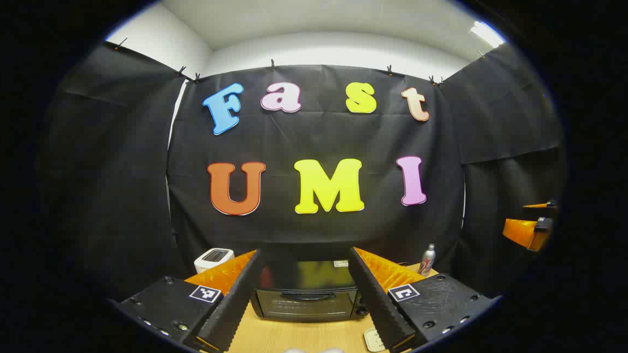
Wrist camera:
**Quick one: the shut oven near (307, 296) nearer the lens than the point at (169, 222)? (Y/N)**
Y

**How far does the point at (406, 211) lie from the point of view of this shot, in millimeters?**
approximately 798mm

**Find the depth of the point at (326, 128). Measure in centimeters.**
approximately 86.1cm

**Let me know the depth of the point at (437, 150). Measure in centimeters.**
approximately 83.4cm

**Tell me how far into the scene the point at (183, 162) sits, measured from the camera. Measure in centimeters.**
approximately 74.1cm

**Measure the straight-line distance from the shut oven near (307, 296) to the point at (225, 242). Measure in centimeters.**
approximately 59.8cm

